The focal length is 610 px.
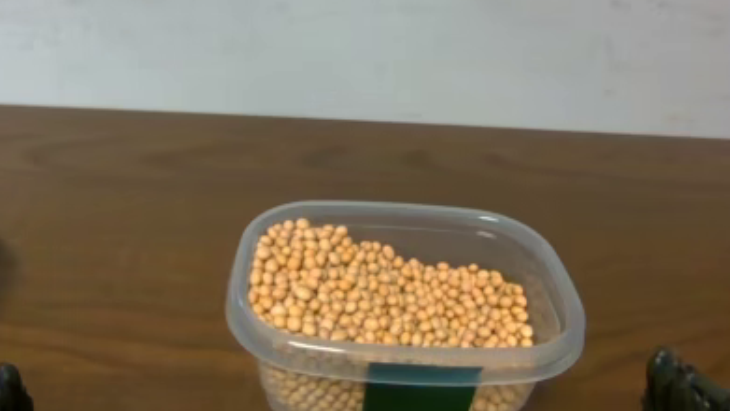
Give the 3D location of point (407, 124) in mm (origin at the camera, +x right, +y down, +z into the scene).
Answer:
(44, -85, 644)

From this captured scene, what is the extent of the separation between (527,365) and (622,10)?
0.486m

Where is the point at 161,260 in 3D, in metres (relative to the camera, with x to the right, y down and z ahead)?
(-0.136, 0.037, 0.395)

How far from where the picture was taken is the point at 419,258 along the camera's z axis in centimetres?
34.0

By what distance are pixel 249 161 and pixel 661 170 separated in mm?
401

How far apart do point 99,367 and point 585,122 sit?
0.551 m

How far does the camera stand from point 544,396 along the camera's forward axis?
32.9 cm

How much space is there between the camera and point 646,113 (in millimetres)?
676

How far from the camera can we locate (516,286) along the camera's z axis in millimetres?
328

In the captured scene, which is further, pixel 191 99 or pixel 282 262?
pixel 191 99

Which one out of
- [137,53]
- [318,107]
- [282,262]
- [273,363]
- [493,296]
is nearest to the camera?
[273,363]

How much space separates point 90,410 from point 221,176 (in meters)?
0.248

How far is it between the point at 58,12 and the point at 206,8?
0.445ft

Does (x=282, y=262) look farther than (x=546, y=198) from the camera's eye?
No

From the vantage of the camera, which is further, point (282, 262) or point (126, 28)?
point (126, 28)

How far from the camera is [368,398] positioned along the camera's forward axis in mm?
264

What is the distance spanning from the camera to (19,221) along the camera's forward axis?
1.372 feet

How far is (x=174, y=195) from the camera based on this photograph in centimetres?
46.9

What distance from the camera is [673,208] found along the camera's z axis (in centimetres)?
54.5

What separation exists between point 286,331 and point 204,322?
0.383 ft

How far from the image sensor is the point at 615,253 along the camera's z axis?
46.7 centimetres

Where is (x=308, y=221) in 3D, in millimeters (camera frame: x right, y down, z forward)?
(-31, 9, 324)

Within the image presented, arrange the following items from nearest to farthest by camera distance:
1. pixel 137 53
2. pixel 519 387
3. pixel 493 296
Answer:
pixel 519 387 → pixel 493 296 → pixel 137 53
